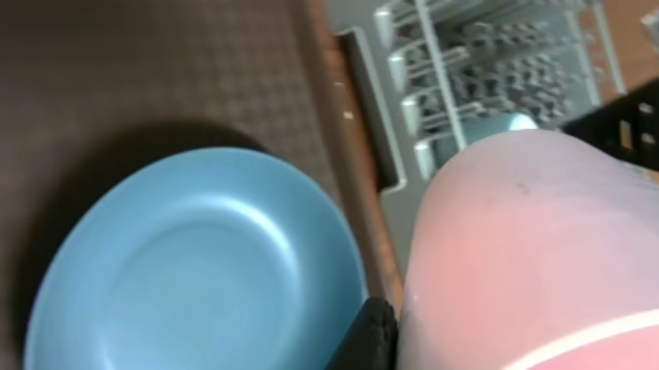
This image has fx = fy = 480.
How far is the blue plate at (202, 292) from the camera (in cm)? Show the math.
Actual span ≈ 19.5 cm
Edge pixels: (43, 282), (363, 282)
Span in pixels = 363 − 43 = 320 px
Depth = focal length × actual span ÷ span in pixels = 480 × 19.5 ÷ 320 = 29.2 cm
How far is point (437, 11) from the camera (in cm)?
53.3
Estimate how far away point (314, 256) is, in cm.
35.4
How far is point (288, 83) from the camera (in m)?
0.398
